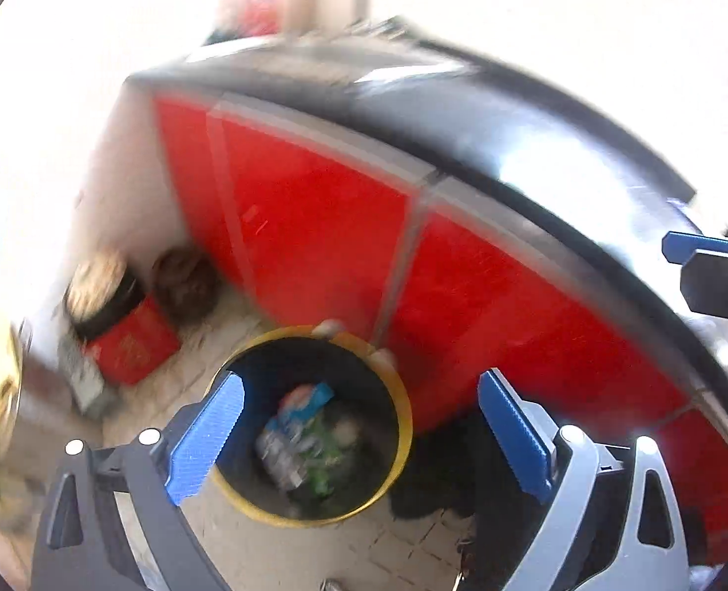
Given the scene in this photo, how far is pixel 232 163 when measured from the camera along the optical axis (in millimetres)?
473

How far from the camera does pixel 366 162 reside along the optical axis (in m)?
0.289

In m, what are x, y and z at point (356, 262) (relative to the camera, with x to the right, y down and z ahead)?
(-0.011, -0.046, 0.420)

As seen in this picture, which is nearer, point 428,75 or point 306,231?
point 428,75

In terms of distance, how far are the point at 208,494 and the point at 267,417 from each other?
39.3cm

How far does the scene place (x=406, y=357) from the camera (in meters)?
0.483

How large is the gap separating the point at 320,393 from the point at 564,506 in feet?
1.616

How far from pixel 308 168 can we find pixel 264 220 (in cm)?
19.7

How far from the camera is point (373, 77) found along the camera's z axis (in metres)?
0.269

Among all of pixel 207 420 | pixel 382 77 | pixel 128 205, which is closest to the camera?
pixel 207 420

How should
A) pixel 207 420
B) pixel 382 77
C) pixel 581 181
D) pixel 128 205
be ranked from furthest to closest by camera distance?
pixel 128 205
pixel 382 77
pixel 581 181
pixel 207 420

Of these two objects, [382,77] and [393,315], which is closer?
[382,77]

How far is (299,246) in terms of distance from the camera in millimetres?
499

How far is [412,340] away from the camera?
0.443m

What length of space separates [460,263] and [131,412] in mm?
983

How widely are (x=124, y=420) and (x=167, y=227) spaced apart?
0.649 meters

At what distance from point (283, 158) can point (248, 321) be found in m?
0.698

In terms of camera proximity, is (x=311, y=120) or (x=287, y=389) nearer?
(x=311, y=120)

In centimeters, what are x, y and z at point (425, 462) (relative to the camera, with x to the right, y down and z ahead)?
(15.1, 41.1, 66.0)

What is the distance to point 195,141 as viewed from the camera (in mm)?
510

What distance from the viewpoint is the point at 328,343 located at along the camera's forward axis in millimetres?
408

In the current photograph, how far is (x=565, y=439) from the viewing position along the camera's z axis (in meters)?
0.065

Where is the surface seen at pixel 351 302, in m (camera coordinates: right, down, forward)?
(-0.020, 0.012, 0.499)
